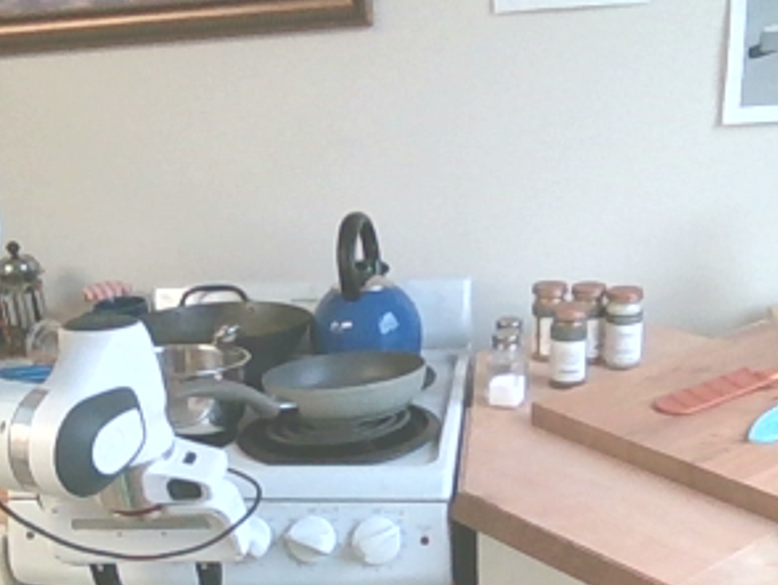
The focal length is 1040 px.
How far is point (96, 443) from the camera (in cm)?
84.6
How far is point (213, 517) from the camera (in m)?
0.988
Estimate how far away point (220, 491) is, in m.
0.981
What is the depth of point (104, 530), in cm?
101.6
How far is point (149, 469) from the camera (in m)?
0.953
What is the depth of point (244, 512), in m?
1.010
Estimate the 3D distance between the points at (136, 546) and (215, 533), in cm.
8.5
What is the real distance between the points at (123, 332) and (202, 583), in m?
0.280
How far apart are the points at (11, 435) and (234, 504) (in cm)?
22.8
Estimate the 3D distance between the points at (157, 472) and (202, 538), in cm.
9.0
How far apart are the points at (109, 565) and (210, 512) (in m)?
0.137
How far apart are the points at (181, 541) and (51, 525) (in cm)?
13.2
